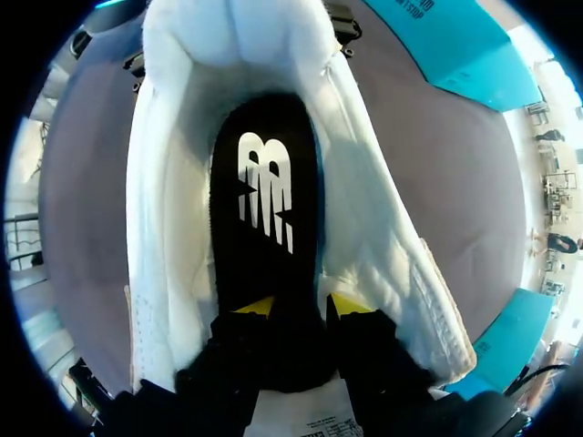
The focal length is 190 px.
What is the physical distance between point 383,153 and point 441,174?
0.073 m

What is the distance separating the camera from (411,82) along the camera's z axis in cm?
14.1

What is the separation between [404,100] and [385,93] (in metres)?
0.023

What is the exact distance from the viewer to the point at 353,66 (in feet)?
0.427

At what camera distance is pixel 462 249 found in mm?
159

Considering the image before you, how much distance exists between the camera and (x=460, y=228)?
0.514ft

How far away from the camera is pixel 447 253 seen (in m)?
0.154

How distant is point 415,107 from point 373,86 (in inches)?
1.95

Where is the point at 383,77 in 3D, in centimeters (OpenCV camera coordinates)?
(7.7, -14.3, 13.5)

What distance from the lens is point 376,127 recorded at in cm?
13.5

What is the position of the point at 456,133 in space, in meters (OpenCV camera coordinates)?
(0.180, -0.107, 0.154)

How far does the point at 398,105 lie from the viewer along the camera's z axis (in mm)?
139

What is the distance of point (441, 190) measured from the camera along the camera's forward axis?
0.490 ft

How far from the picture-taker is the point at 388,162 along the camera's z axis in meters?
0.138

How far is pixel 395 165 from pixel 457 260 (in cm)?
13.0

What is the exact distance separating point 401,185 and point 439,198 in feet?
0.166

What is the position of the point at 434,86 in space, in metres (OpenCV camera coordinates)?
(0.158, -0.167, 0.147)
